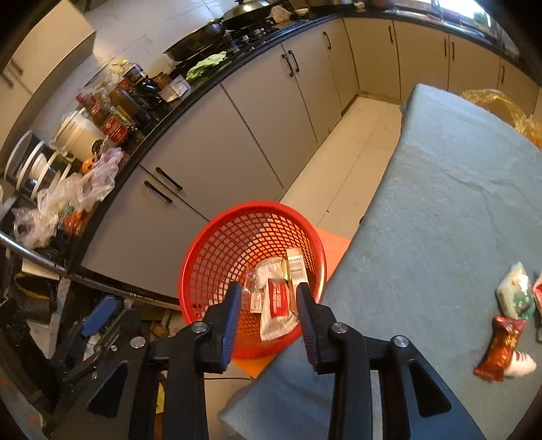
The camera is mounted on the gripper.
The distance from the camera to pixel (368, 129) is 1.15 metres.
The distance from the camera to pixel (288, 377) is 0.18 metres.
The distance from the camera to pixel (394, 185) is 0.22 metres.
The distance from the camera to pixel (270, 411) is 0.17 metres.
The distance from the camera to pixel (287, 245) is 0.33 metres.
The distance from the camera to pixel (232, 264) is 0.36 metres.
